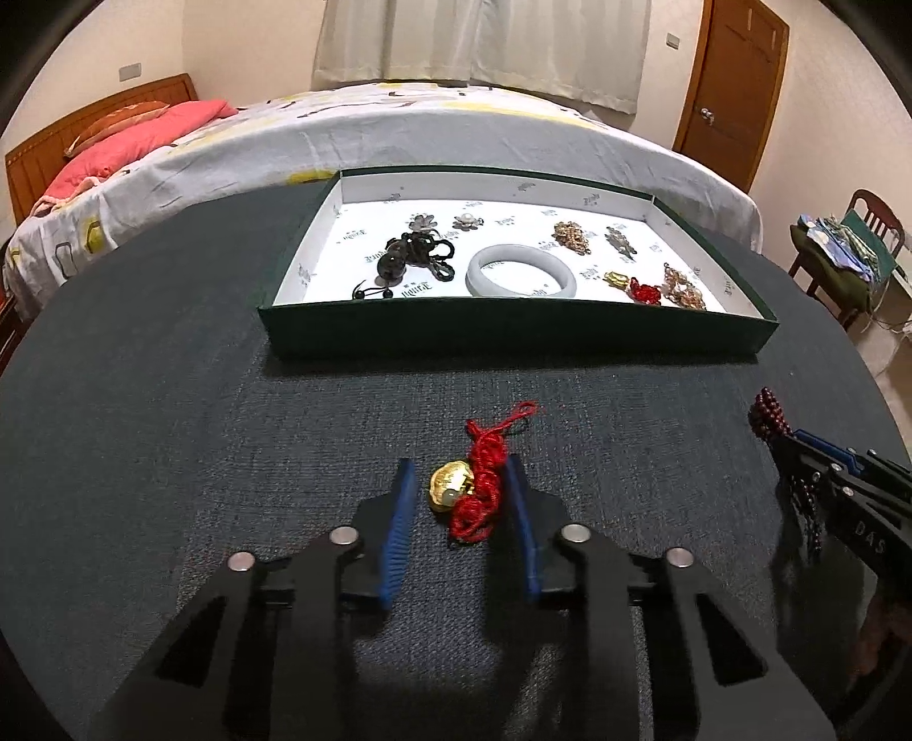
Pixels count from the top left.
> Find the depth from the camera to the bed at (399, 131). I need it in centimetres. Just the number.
39.3
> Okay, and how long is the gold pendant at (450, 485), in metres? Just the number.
0.020
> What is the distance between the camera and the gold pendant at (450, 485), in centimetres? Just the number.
11.8
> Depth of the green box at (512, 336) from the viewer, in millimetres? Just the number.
160
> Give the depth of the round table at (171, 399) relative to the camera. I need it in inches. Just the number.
5.5
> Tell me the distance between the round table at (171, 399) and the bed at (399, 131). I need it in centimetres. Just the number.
44.6
